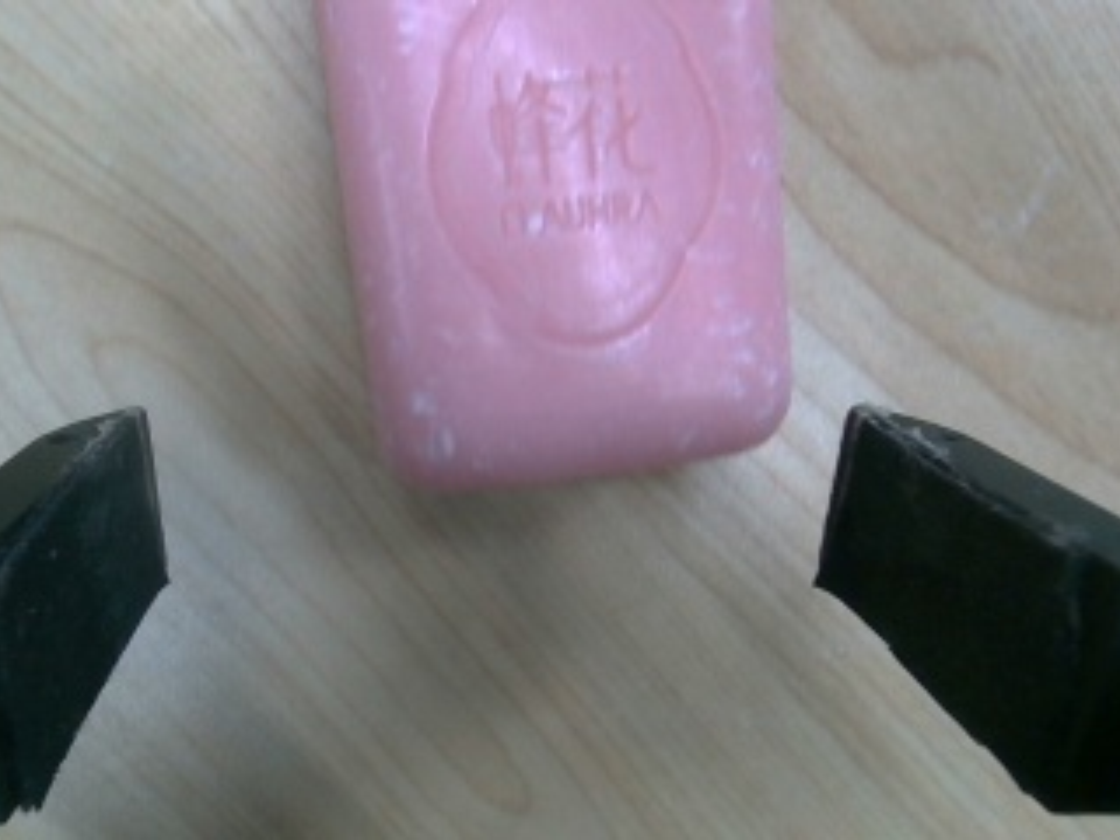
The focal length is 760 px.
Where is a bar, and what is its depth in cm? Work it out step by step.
Position in the image: (565, 225)
Edge pixels: (353, 248), (779, 219)
Size in the image = √((779 − 353)² + (248 − 219)²) = 427 px
Real size ≈ 4.8 cm
Depth = focal length × real size / size in the image = 760 × 4.8 / 427 = 8.5 cm
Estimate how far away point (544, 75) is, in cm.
7.9
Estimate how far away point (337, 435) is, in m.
0.112
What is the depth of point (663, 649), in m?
0.117
